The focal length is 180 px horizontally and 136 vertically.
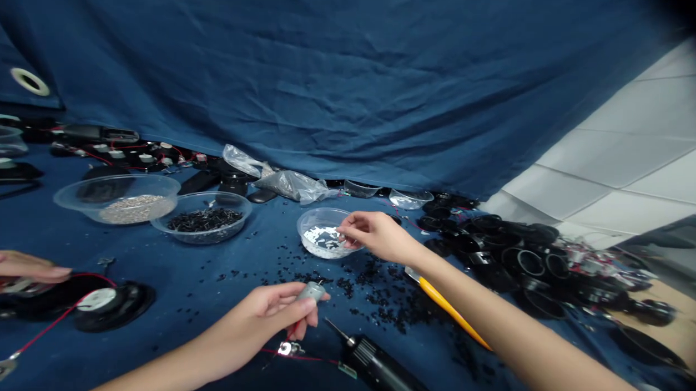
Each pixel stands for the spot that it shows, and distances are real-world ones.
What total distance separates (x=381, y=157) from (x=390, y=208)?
207 mm

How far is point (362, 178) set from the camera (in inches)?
22.27

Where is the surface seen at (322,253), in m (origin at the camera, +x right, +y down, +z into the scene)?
(-0.047, 0.141, 0.321)

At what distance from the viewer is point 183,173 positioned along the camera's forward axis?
442mm

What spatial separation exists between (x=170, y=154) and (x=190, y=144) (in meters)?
0.067

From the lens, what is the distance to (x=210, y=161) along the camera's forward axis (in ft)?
1.651

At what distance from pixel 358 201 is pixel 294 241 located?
0.260 metres

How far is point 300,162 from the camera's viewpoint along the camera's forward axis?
52.8cm

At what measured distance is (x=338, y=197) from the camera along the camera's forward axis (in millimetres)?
543

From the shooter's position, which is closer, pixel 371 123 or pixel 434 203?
pixel 371 123

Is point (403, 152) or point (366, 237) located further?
point (403, 152)

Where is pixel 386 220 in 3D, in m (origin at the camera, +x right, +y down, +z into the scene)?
(0.051, 0.045, 0.245)

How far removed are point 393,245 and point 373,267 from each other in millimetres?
144

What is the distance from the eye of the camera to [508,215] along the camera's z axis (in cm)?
63.9

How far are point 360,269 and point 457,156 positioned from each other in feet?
1.605

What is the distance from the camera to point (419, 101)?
0.435 meters

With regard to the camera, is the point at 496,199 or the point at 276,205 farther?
the point at 496,199

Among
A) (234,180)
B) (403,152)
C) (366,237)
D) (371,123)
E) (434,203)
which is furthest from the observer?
(434,203)

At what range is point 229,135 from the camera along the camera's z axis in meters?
0.475

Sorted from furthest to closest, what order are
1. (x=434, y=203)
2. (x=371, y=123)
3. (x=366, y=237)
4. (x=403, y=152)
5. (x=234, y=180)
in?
(x=434, y=203)
(x=403, y=152)
(x=371, y=123)
(x=234, y=180)
(x=366, y=237)

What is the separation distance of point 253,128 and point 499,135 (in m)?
0.652

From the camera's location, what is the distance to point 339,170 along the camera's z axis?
1.823 ft

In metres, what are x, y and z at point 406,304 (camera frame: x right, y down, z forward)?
(0.091, 0.228, 0.286)
